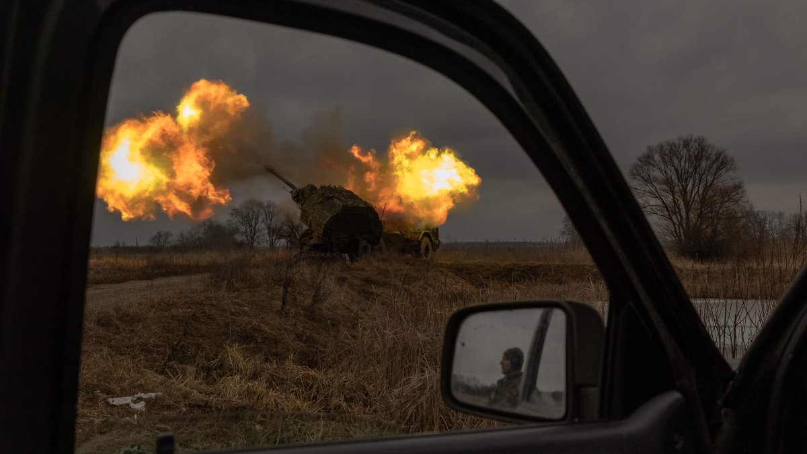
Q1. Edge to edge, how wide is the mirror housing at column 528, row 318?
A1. Around 0.8 feet

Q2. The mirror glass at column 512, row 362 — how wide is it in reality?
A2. Around 0.6 feet

